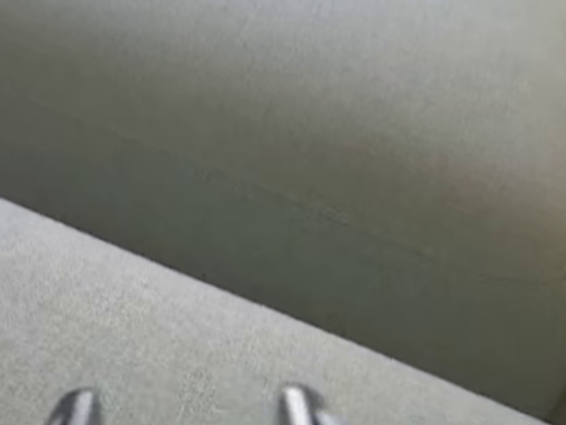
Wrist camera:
| the spot at pixel [2, 109] or the spot at pixel [371, 84] farther away | The spot at pixel [371, 84] |
| the spot at pixel [42, 50] depth (from camera) | 38.8 centimetres |
| sensor-to-spot at pixel [16, 14] distance | 40.0 centimetres |
| depth of the spot at pixel [386, 148] | 39.6 centimetres |
| Distance (the spot at pixel [16, 14], the spot at pixel [554, 273]) | 34.0 centimetres |
| spatial distance the spot at pixel [42, 50] to the spot at pixel [386, 148] | 20.4 centimetres |
| the spot at pixel [554, 273] z-depth | 38.6 centimetres |
| 3D dist the spot at pixel [2, 109] to the spot at pixel [521, 378] | 31.4 centimetres |
